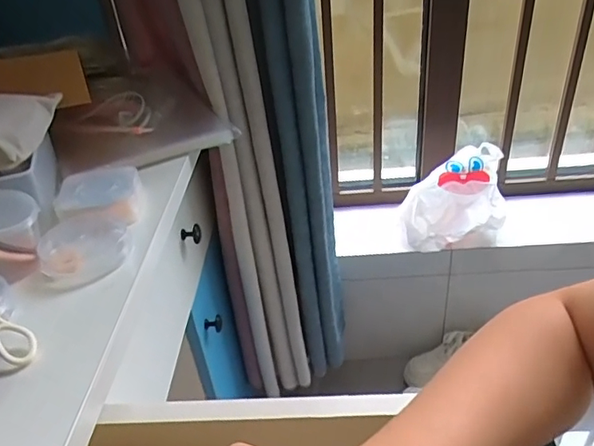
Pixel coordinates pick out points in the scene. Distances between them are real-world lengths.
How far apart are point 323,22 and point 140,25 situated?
395mm

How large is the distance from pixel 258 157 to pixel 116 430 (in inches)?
19.52

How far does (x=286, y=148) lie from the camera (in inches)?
31.94

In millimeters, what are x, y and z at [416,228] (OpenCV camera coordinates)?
(257, 13, 1088)

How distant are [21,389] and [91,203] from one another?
0.199 meters

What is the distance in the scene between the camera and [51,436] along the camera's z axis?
0.358m

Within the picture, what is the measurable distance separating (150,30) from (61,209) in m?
0.423

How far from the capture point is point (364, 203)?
49.41 inches

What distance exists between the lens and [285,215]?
867 mm

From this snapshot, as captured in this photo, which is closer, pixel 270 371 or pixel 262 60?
pixel 262 60

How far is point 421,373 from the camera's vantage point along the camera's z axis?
1.233m

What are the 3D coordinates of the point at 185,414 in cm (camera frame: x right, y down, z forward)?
(-8.4, 14.4, 38.1)

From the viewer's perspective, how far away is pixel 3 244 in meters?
0.446

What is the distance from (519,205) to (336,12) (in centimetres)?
112.7

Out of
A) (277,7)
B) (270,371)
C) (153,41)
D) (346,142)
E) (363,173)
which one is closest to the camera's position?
(277,7)

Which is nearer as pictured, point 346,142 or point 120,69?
point 120,69

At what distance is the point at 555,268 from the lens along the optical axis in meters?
1.111

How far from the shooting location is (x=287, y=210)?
2.841 feet

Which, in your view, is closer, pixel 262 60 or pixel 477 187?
pixel 262 60

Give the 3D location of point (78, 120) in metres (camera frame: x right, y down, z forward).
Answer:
(-0.297, -0.139, 0.685)

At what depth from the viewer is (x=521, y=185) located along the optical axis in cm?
124.2

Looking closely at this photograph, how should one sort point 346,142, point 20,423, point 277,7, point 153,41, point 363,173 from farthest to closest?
point 346,142, point 363,173, point 153,41, point 277,7, point 20,423

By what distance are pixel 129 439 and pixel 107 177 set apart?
269 mm
